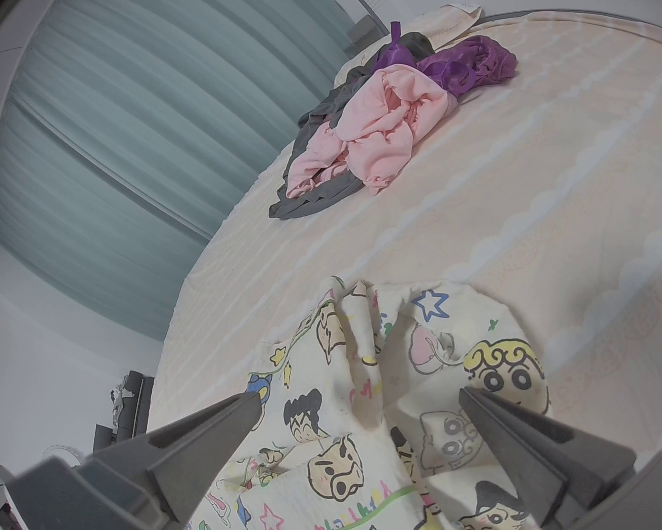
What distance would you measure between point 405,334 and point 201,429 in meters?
0.130

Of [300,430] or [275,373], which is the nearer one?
[300,430]

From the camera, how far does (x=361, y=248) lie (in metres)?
0.224

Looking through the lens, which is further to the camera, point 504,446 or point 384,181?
point 384,181

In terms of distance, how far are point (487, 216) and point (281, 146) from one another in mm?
1494

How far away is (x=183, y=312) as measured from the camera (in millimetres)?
891

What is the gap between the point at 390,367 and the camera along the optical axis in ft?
0.454

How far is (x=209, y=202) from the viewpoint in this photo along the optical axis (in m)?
1.469

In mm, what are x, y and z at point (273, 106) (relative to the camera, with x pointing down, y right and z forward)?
(-977, -369, 1202)

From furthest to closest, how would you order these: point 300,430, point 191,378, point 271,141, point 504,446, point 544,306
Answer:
1. point 271,141
2. point 191,378
3. point 300,430
4. point 544,306
5. point 504,446

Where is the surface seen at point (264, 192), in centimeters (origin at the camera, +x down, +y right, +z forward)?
(-26.4, -24.4, 78.1)

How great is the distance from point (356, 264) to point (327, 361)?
0.348ft

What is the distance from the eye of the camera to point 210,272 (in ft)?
2.563

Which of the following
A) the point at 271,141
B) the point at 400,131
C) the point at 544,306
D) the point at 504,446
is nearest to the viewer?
the point at 504,446

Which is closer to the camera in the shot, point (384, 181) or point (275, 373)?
point (275, 373)

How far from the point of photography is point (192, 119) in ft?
3.713

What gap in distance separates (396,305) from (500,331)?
6.4 cm

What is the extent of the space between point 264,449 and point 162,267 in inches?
79.90

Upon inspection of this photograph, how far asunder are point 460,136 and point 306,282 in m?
0.246

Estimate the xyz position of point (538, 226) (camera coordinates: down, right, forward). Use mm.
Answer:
(-29, 134, 107)

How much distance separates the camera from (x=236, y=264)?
0.547 metres

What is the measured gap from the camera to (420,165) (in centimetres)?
22.7

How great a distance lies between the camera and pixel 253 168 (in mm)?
1405
